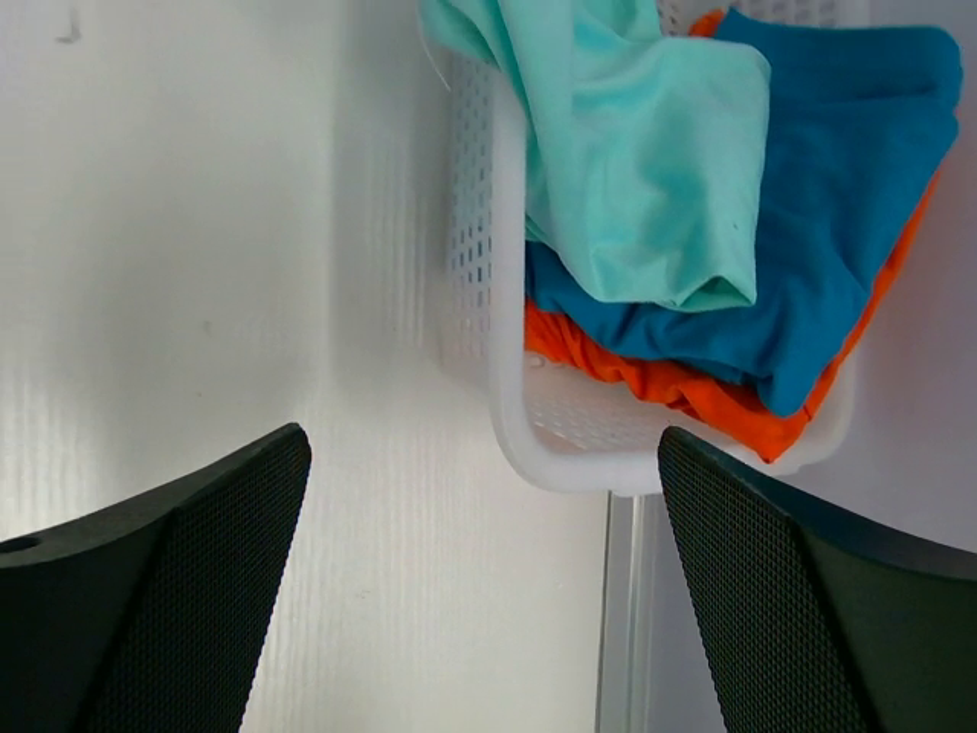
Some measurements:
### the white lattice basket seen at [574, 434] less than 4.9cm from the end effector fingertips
no

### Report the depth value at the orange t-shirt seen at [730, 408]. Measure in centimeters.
28.8cm

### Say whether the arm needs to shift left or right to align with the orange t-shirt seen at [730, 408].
right

